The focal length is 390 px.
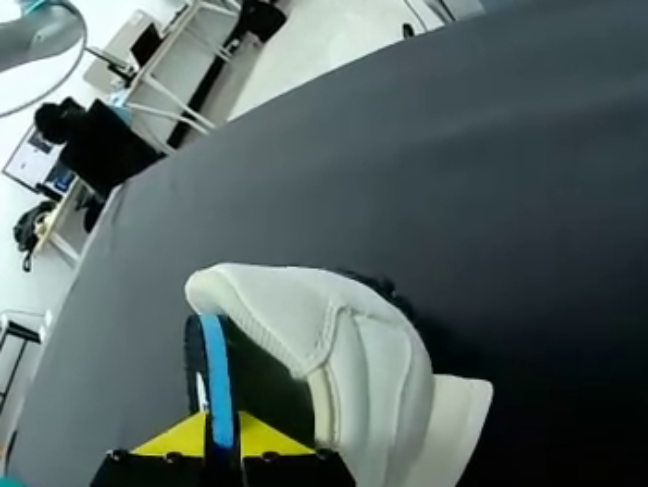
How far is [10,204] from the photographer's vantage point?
216.5 cm

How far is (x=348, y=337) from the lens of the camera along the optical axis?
10.5 centimetres

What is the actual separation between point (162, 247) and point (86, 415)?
238 mm

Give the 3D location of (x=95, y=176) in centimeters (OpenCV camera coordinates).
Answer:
(-118.0, -37.2, 178.2)

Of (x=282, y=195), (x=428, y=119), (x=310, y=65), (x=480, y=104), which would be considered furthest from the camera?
(x=310, y=65)

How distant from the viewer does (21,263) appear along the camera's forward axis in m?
2.212

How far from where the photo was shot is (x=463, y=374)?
0.165 m

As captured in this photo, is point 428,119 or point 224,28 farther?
point 224,28

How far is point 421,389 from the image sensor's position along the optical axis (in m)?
0.119

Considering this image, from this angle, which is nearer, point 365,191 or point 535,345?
point 535,345

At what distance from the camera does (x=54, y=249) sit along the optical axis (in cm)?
240.3

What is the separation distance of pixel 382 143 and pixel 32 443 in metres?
0.700

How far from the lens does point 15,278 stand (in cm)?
216.9

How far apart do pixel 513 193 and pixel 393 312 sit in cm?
11.6

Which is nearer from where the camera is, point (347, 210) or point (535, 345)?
point (535, 345)

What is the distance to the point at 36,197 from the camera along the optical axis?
7.606 ft

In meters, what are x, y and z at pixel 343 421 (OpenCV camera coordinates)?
(0.007, 0.046, 0.096)

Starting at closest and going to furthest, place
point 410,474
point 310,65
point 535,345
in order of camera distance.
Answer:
1. point 410,474
2. point 535,345
3. point 310,65

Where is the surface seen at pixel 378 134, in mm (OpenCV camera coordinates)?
(44, -82, 290)

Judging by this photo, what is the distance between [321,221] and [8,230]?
2920mm

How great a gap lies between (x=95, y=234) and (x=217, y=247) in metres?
0.590

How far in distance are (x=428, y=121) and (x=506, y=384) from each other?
0.181 m

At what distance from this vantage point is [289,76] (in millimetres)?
2450
